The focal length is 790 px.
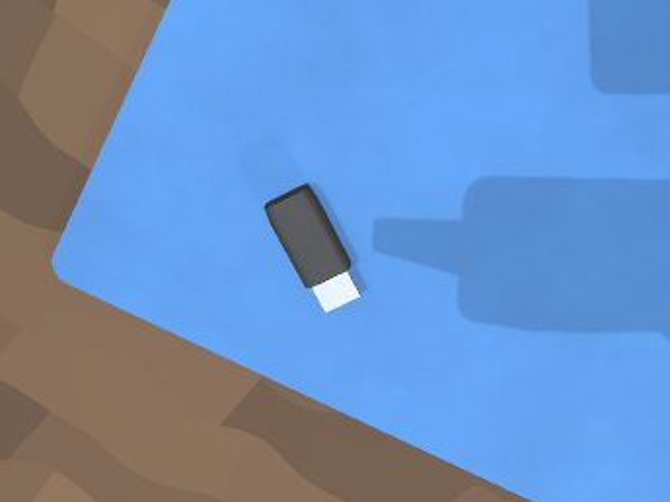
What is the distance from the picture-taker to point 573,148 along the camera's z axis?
290mm

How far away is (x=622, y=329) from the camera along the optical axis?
1.028 feet

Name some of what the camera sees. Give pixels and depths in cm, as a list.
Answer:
- plug (312,246): 28.9 cm

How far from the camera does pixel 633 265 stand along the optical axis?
305 mm

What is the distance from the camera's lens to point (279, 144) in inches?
11.35

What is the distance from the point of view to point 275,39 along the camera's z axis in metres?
0.28

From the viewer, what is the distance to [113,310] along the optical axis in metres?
0.31

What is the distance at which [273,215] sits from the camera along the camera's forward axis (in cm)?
28.5

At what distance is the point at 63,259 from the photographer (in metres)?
0.30
